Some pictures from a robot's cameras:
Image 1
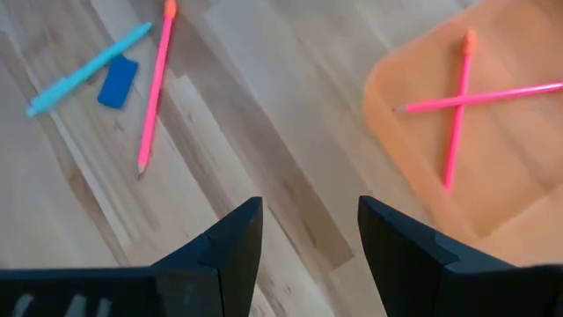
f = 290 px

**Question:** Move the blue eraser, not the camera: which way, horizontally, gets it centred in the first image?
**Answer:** right

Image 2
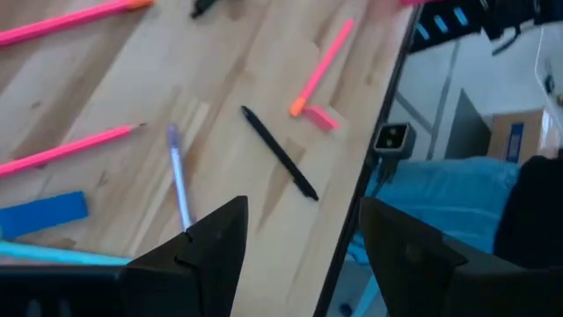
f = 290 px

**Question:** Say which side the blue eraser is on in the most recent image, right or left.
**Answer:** left

